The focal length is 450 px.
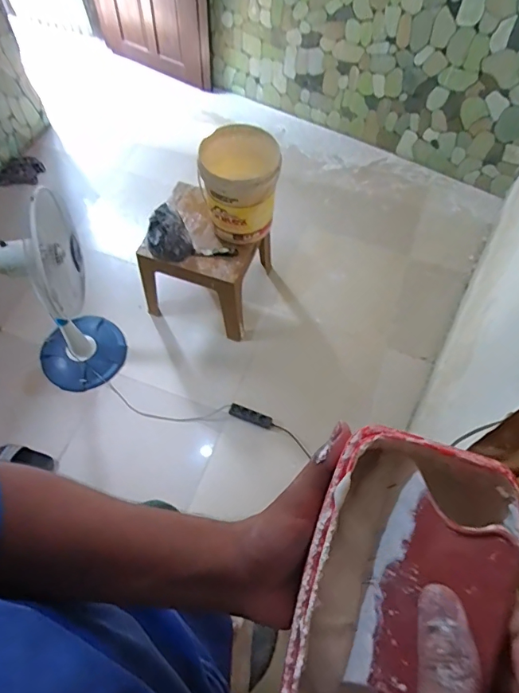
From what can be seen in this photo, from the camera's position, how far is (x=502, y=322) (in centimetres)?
145.9

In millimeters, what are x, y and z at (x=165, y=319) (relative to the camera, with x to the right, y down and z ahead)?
(-472, -137, 2244)

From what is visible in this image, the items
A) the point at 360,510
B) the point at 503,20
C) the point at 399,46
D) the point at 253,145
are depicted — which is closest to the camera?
the point at 360,510

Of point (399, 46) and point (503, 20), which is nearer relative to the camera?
point (503, 20)

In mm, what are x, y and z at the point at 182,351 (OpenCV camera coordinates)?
(-385, 26, 2249)

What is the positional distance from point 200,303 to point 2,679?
6.490ft

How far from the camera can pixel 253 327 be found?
238.0 centimetres

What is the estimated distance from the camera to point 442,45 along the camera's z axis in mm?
2265

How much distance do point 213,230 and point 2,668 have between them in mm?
1843

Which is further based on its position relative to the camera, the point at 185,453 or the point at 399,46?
the point at 399,46

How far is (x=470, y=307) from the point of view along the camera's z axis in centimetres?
209.8

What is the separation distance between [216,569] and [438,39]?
2762 mm

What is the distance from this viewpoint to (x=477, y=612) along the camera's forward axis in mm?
181

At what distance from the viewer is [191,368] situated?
2202mm

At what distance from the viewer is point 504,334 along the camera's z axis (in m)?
1.393

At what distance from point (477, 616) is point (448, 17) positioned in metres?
2.724

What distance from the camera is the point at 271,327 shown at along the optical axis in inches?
92.03

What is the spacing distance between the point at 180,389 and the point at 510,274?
57.81 inches

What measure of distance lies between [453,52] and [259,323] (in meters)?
1.681

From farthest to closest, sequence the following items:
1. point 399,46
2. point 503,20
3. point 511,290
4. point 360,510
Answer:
point 399,46 → point 503,20 → point 511,290 → point 360,510

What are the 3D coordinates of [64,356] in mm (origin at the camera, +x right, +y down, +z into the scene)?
(-925, 47, 2123)

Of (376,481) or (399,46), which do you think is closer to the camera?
(376,481)

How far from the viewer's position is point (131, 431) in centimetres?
215.4
